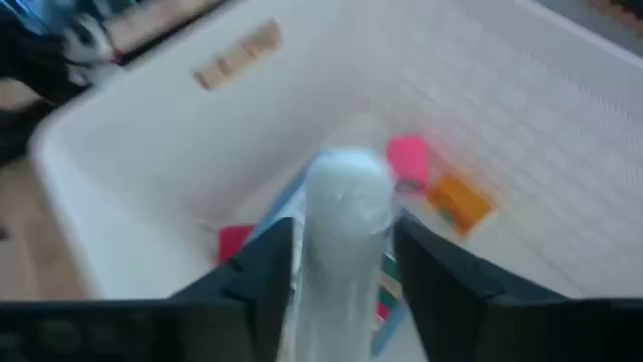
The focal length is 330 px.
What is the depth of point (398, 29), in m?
0.31
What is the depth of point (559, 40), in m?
0.21
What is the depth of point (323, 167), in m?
0.11
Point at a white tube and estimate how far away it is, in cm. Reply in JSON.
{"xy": [337, 236], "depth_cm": 10.5}
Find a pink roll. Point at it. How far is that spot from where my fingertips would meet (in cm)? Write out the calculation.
Where the fingertips would meet: at (352, 237), depth ≈ 10.9 cm
Pink roll: at (407, 162), depth ≈ 36.9 cm
Forward = object depth - fingertip depth = 36.9 - 10.9 = 26.0 cm
Right of the fingertips ≈ 8.7 cm
Down from the fingertips ≈ -4.0 cm
Straight-line distance = √(forward² + right² + down²) = √(26.0² + 8.7² + (-4.0)²) = 27.7 cm
